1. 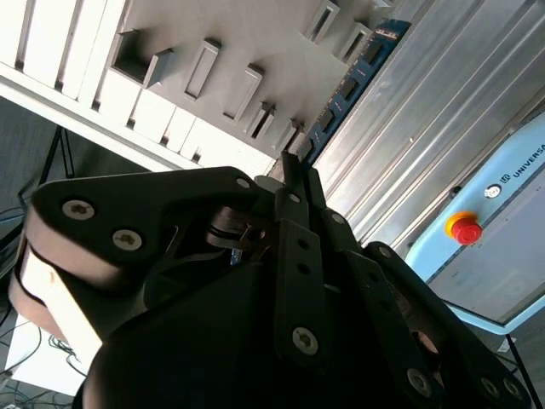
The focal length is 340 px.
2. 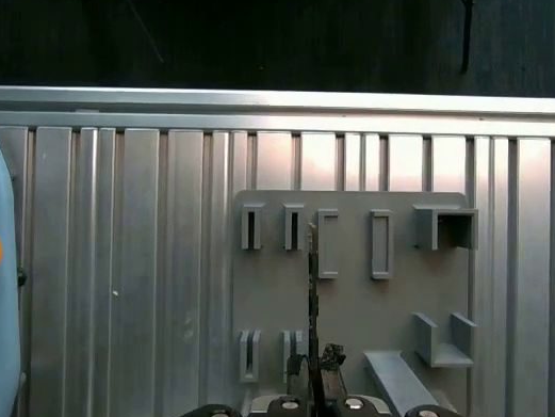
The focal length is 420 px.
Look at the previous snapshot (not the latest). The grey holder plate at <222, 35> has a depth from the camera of 31.6 cm.
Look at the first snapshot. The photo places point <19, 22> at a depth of 32.1 cm.
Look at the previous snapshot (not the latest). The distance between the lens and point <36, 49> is 33.3 cm.
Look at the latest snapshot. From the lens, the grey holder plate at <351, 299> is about 37.2 cm away.
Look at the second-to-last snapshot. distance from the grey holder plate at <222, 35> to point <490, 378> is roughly 32.3 cm
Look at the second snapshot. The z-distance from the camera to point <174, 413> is 38.1 cm.
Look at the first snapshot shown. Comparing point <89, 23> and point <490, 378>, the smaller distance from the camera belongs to point <490, 378>.
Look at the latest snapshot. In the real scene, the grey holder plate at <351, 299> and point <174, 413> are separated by 18.7 cm, point to point.
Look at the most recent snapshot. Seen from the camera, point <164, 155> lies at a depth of 38.0 cm.
